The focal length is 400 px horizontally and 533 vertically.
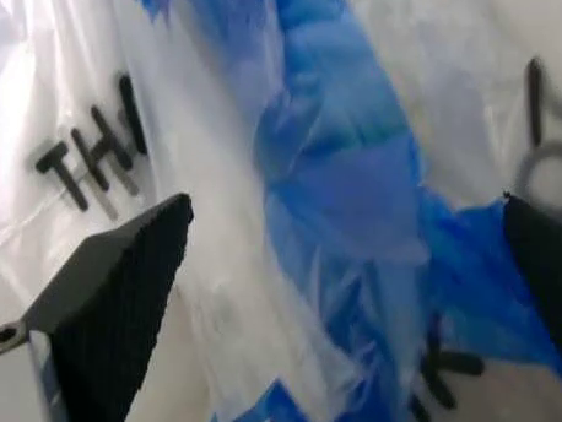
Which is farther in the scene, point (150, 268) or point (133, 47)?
point (133, 47)

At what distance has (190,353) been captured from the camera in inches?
10.19

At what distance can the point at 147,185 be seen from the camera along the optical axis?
22.7 centimetres

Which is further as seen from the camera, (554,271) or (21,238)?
(21,238)

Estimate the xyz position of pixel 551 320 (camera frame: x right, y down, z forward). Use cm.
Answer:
(6.9, 2.1, 9.6)

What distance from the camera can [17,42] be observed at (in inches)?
8.22

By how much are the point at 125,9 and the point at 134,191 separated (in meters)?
0.07

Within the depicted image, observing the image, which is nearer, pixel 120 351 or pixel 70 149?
pixel 120 351

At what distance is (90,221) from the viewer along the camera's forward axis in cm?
22.5

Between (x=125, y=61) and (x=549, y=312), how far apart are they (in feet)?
0.67

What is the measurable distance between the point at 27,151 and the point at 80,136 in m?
0.03

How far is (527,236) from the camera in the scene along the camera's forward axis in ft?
0.35

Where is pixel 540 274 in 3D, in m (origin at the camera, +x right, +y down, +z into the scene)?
(0.070, 0.013, 0.101)

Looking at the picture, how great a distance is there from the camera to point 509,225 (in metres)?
0.11

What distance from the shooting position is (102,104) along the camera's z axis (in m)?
0.21

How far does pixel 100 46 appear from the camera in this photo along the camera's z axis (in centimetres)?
20.9
